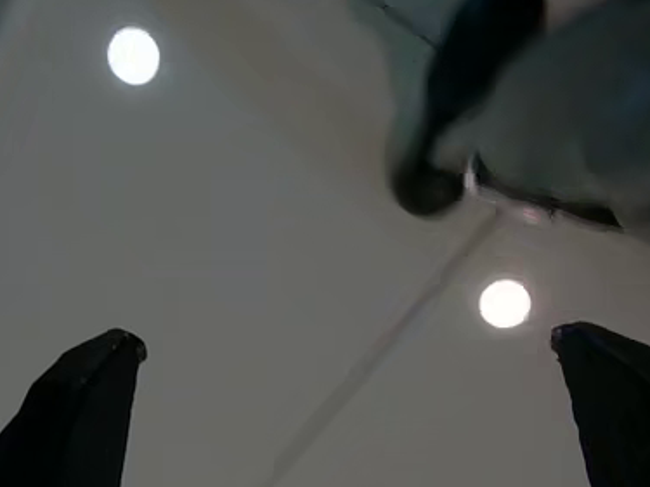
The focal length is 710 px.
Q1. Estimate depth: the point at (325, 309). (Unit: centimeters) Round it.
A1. 64

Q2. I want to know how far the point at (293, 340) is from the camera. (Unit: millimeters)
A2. 653

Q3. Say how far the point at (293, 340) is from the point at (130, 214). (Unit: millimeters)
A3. 187

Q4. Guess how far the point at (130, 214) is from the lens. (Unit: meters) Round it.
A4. 0.61

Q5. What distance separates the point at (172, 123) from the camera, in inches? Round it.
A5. 23

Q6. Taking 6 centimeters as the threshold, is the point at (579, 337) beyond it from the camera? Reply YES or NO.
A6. YES

